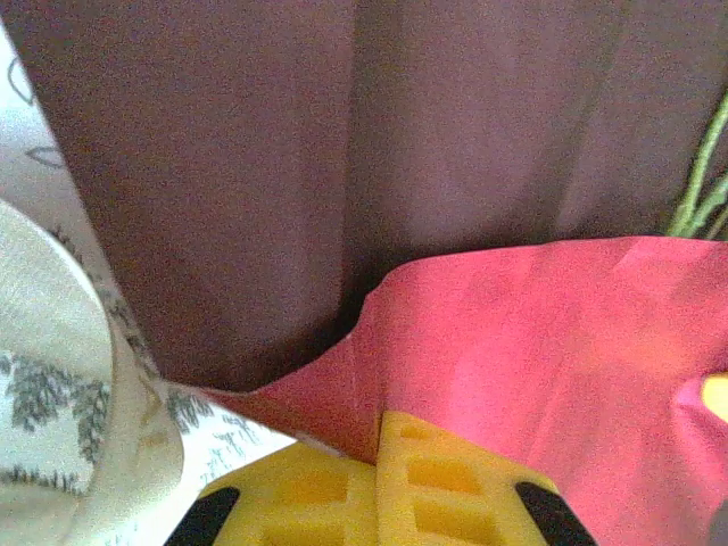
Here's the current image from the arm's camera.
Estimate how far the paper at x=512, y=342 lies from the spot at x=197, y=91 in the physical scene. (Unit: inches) I get 4.8 in.
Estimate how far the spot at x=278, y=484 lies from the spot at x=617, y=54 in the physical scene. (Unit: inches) I get 7.1 in.
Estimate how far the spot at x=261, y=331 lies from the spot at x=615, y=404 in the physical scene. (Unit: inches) I get 6.5 in.
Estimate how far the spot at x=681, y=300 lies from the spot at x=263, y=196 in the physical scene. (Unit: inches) I get 7.3 in.
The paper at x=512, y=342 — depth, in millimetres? About 152 mm from the camera.
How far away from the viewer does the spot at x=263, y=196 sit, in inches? About 3.9 in from the camera.
